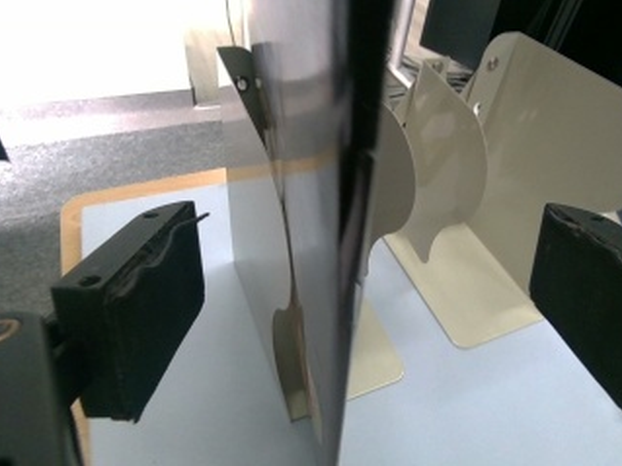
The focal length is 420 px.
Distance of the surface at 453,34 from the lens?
189.8 centimeters

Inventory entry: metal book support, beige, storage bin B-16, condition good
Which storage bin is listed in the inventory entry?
The listed storage bin is B-16.

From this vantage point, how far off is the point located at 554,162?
28.6 centimeters

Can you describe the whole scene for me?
Two black gripper fingers reach in from the sides over a table with a pale blue-grey top and a wood-coloured edge. Between them stand metal pieces, including a shiny upright panel close to the camera and beige plates with curved edges behind it. Grey flooring and a bright white area can be seen in the background.

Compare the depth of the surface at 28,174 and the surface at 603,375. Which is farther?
the surface at 28,174

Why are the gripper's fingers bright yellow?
They aren't yellow; the gripper's fingers are black.

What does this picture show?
It shows a black gripper around a shiny upright metal panel, with beige metal plates beside it on a pale tabletop.

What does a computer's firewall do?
It monitors network traffic and blocks connections that its rules don't allow.

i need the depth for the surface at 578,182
27.2 centimeters

